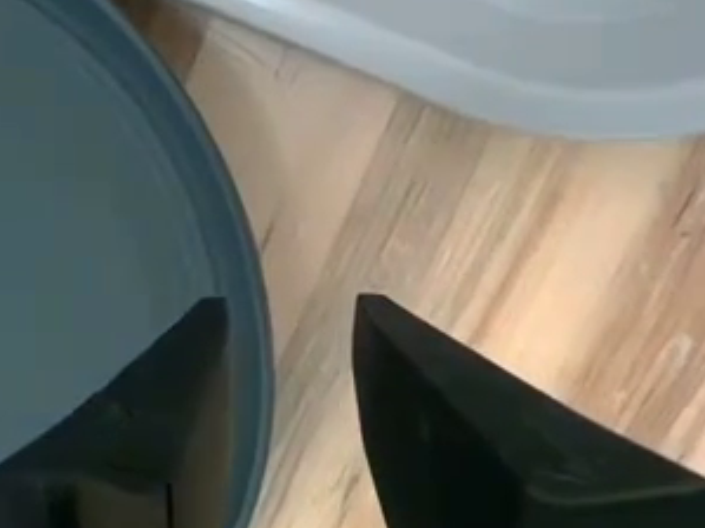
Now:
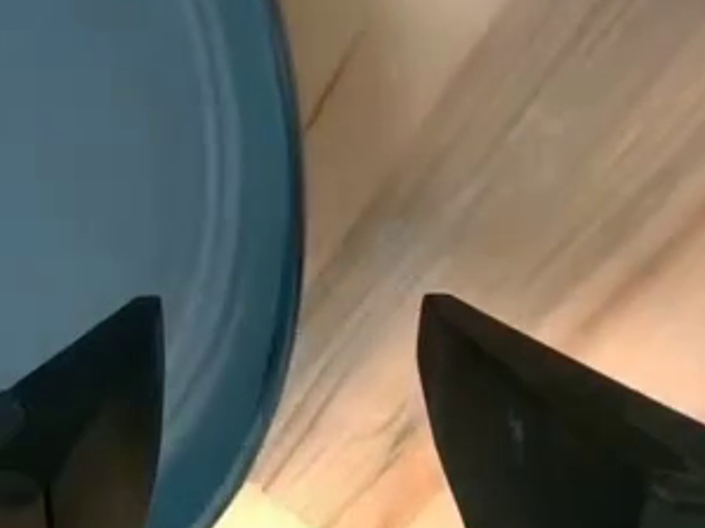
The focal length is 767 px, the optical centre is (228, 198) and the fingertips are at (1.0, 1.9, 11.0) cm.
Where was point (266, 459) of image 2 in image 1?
out of view
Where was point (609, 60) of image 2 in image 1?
[426, 209]
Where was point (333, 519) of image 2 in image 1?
out of view
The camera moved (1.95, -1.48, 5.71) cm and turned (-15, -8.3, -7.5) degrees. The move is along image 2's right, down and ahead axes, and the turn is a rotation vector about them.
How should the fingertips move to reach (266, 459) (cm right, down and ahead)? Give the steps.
In image 1: out of view, so can't triangulate
Estimated depth ≈ 14.5 cm
Right of the camera = (x − centre x) × depth ÷ focal length = (266 − 228) × 14.5 ÷ 767 = 0.7 cm
Down from the camera = (y − centre y) × depth ÷ focal length = (459 − 198) × 14.5 ÷ 767 = 4.9 cm
From the fingertips = (right, down, depth) − fingertips = (0.7, 4.9, 14.5) − (1.0, 1.9, 11.0) = (-0.3, 3.0, 3.5) cm
Between the fingers? no
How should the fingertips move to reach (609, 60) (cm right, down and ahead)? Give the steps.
In image 1: (426, 209)
Lens distortion: small
Without the rotation = (426, 209) rotated by (15, 8.3, 7.5) degrees = (568, 36)
Disparity in x = 568 − 609 = -41 px
Pixels from centre = 568 − 228 = 340 px
Depth = (focal length × move right − pixels from centre × move ahead) ÷ disparity = (767 × 1.95 − 340 × 5.71) ÷ (-41) = (1495.65 − 1941.4) ÷ (-41) = -445.75 ÷ (-41) = 10.9 cm
Right of the camera = (x − centre x) × depth ÷ focal length = (609 − 228) × 10.9 ÷ 767 = 5.4 cm
Down from the camera = (y − centre y) × depth ÷ focal length = (60 − 198) × 10.9 ÷ 767 = -2.0 cm
From the fingertips = (right, down, depth) − fingertips = (5.4, -2.0, 10.9) − (1.0, 1.9, 11.0) = (4.4, -3.9, -0.1) cm
Between the fingers? no
